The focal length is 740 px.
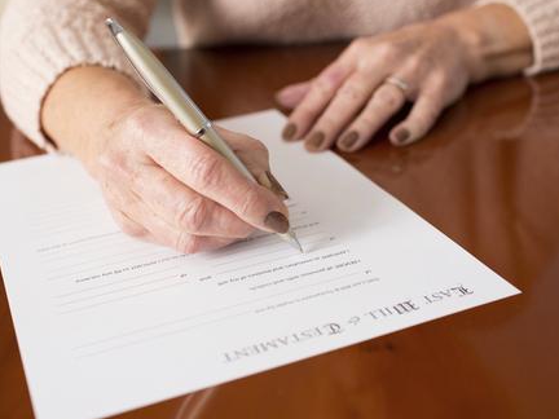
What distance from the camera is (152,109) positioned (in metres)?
0.51

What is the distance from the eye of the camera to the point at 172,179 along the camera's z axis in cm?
48

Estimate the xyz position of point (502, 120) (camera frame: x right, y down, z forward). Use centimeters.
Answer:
(20, -8, 68)

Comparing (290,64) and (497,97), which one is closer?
(497,97)

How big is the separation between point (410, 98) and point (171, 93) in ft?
1.01

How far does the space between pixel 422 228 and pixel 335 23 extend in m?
0.53

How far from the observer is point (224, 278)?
1.49 ft

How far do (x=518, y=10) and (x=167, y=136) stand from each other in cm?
49

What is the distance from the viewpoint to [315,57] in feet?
2.92

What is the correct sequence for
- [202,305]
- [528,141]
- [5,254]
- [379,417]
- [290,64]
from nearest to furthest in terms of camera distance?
[379,417]
[202,305]
[5,254]
[528,141]
[290,64]

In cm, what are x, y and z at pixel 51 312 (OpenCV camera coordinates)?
(-13, 6, 43)

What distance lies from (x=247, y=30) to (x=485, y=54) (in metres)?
0.32

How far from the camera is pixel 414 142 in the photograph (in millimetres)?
650

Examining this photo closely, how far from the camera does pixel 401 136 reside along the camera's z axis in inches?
25.4

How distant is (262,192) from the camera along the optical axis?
1.52ft

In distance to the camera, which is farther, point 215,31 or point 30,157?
point 215,31

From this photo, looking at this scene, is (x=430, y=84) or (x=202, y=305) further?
(x=430, y=84)

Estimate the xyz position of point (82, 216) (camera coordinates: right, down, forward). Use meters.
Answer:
(-0.15, 0.01, 0.55)

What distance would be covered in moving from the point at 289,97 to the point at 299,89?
1cm

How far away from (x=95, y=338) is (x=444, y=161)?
1.08 feet

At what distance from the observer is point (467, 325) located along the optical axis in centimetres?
40

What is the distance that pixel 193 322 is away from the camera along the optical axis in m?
0.41

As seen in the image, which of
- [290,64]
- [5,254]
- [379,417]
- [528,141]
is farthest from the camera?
[290,64]
